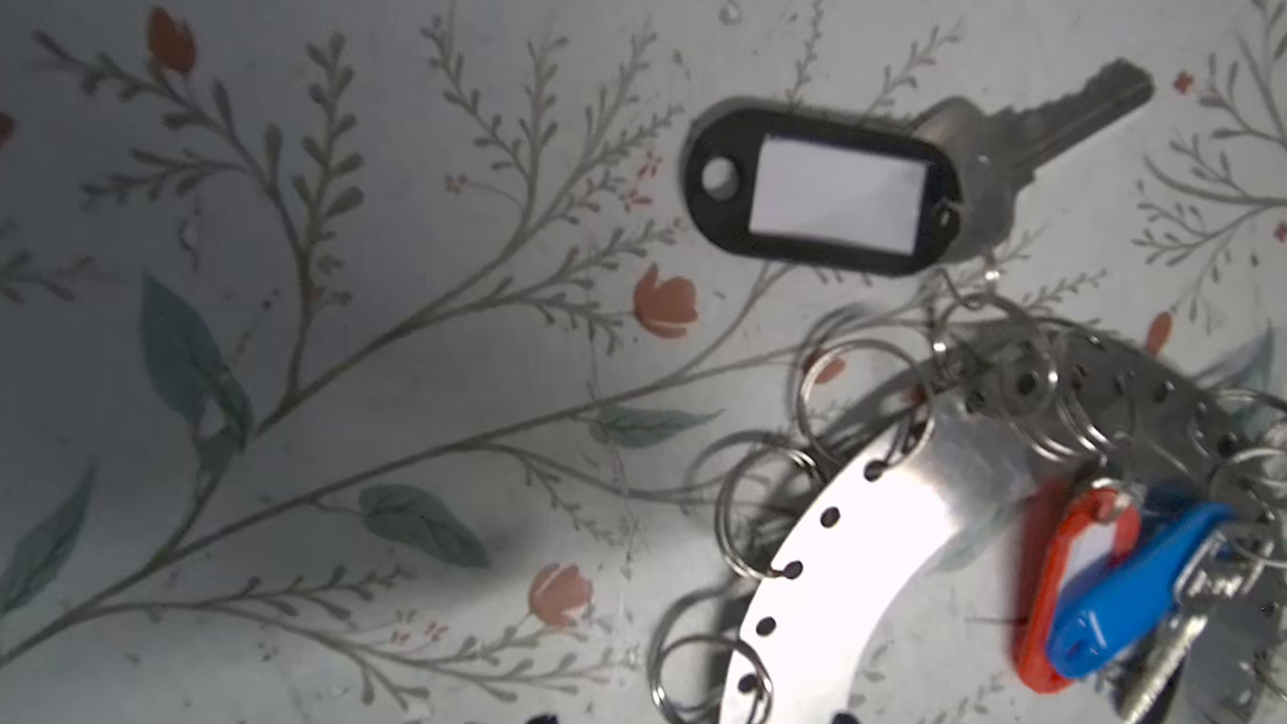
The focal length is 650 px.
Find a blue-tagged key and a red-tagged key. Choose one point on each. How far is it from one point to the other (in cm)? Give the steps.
Blue-tagged key: at (1123, 599), depth ≈ 13.6 cm
Red-tagged key: at (1098, 531), depth ≈ 13.4 cm
Difference across the image ≈ 1.6 cm
Depth difference = 13.6 − 13.4 = 0.2 cm
Total distance = √(difference across the image² + depth difference²) = √(1.6² + 0.2²) = 1.6 cm
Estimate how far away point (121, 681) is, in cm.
10.6
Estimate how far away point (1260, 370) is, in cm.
14.1
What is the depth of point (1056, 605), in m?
0.14
